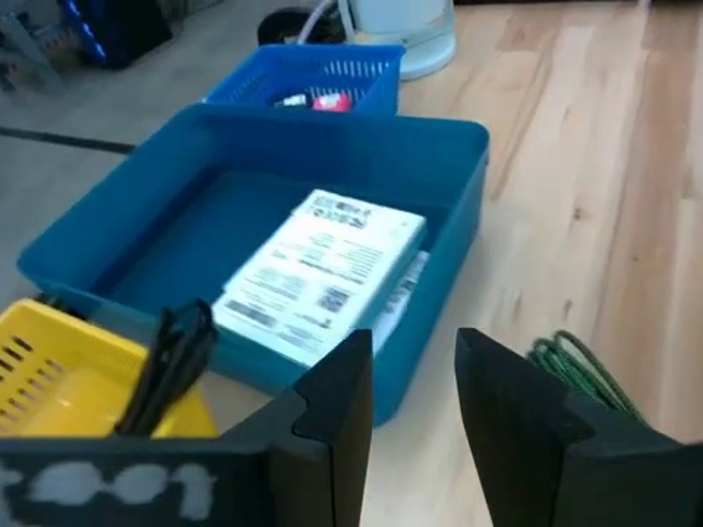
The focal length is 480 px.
The gripper is lined up with the small blue basket seen at (x=318, y=70) once it moves 6 centimetres to the left and 8 centimetres up.
The gripper is lined up with the yellow basket seen at (x=38, y=381) once it moves 22 centimetres to the left and 11 centimetres down.
In the left-right direction, the big blue bin seen at (x=145, y=248) is displaced from the claw by 19 centimetres to the left.
Depth-wise, along the approach, the small blue basket seen at (x=318, y=70) lies in front of the fingers by 38 centimetres.
